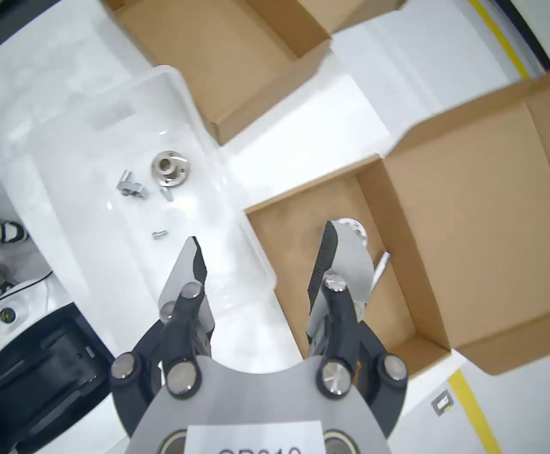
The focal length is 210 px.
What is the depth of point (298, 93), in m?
0.35
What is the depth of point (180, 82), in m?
0.24
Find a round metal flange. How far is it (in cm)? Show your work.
Position in the image: (170, 169)
Edge pixels: (170, 150), (170, 186)
Apparent span = 186 - 150 = 36 px
True span: about 5.7 cm
Distance = focal length * true span / apparent span = 210 * 5.7 / 36 = 33.2 cm
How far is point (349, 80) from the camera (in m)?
0.36
